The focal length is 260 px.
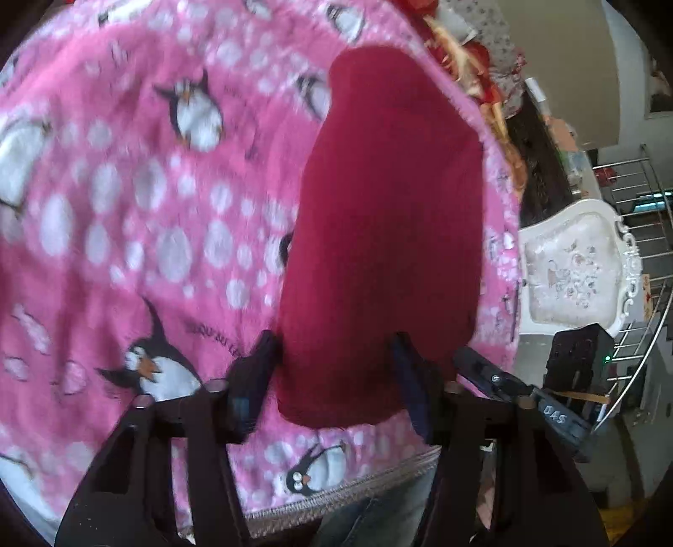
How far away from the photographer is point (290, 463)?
0.406 feet

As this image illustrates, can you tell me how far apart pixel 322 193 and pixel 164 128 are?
96mm

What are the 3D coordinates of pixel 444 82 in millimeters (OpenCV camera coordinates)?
(164, -285, 277)

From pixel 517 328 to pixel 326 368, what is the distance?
68.2 cm

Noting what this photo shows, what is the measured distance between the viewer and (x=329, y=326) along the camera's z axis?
0.13 m

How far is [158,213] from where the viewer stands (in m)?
0.10

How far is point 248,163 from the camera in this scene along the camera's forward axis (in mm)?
130

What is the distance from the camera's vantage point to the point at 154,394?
0.272ft

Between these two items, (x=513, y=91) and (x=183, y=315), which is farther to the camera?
(x=513, y=91)

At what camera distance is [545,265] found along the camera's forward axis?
2.147ft

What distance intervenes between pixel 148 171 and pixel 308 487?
0.669 feet

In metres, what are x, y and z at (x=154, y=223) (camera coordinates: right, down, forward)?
(-0.080, -0.023, 0.094)

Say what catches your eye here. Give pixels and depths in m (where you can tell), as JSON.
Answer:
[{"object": "metal railing", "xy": [639, 202]}, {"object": "dark red garment", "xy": [387, 218]}, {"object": "white ornate chair", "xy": [576, 264]}, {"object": "pink penguin-print blanket", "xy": [126, 202], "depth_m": 0.083}]

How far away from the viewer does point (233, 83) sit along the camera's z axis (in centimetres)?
11.9

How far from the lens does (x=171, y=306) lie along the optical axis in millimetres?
98

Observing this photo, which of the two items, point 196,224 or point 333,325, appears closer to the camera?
point 196,224

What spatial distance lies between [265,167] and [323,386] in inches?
5.01

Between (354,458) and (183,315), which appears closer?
(183,315)
